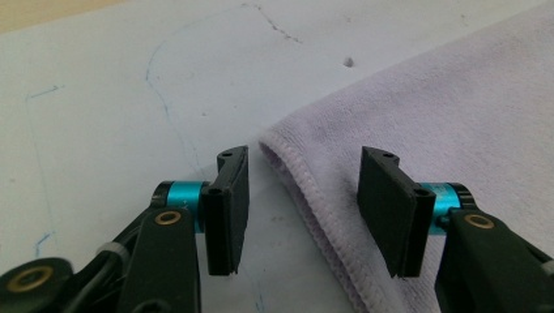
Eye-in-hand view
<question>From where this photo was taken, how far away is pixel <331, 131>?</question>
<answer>I'd say 10.3 centimeters.</answer>
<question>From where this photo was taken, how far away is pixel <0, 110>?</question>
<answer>I'd say 12.2 centimeters.</answer>
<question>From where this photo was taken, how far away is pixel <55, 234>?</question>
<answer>I'd say 9.9 centimeters.</answer>
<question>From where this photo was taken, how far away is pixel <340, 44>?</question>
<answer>I'd say 15.0 centimeters.</answer>
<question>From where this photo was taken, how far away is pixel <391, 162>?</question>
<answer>I'd say 8.5 centimeters.</answer>
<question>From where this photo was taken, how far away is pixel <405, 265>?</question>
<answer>I'd say 7.1 centimeters.</answer>
